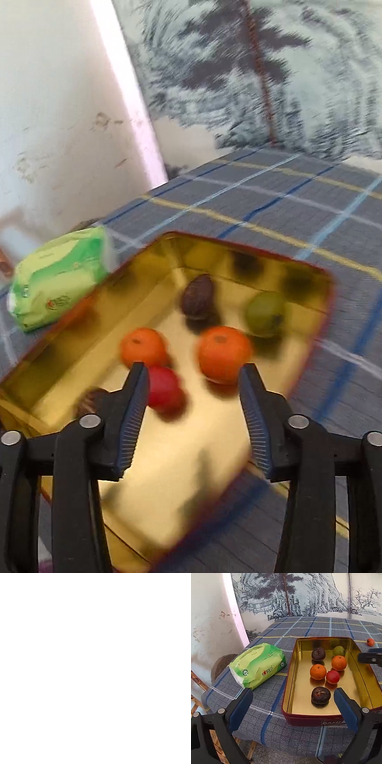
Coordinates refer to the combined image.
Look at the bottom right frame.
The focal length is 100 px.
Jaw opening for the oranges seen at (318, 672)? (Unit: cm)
3.8 cm.
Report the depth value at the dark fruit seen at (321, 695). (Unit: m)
0.178 m.
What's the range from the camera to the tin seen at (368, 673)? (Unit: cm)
18.4 cm.
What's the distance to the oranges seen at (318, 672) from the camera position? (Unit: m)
0.221 m.
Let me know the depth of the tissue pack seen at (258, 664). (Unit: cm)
23.0 cm.
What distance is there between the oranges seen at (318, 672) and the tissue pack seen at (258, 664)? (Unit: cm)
13.5 cm.
